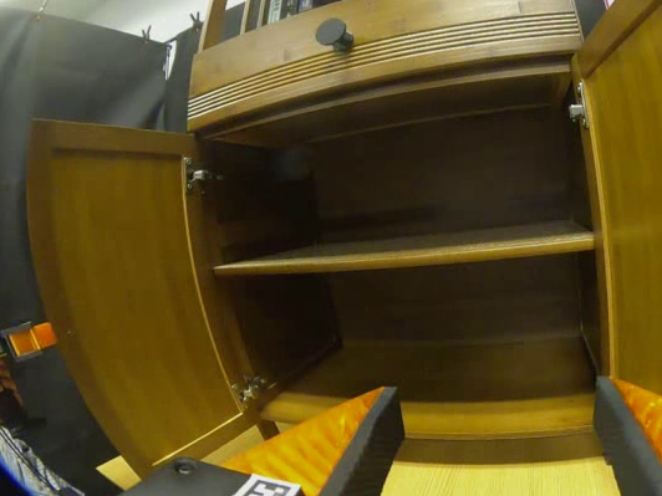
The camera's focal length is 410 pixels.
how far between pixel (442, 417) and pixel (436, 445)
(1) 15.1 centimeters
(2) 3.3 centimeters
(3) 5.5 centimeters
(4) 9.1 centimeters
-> 4
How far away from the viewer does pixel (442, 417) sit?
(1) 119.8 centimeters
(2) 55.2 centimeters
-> 2
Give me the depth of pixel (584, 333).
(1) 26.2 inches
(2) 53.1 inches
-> 1
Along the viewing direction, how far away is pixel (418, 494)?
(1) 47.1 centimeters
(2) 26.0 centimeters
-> 1
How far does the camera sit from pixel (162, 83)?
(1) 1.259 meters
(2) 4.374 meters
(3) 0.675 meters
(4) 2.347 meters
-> 1
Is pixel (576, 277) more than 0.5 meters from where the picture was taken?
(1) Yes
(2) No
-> 1
